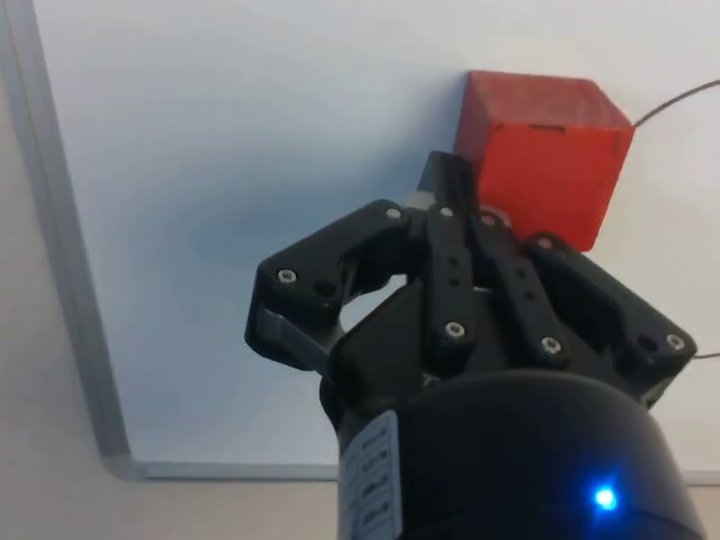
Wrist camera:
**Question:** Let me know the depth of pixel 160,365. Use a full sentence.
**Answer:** The estimated depth of pixel 160,365 from the camera is 14.5 inches.

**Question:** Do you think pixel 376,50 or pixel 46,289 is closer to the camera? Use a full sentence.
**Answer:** In the comparison between pixel 376,50 and pixel 46,289, the closer to the camera is pixel 376,50.

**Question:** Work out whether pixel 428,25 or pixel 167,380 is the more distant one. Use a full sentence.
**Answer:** In terms of distance to the camera, between pixel 428,25 and pixel 167,380 the larger belongs to pixel 167,380.

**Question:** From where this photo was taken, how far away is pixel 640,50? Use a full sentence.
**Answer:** Seen from the camera, pixel 640,50 lies at a depth of 10.6 inches.

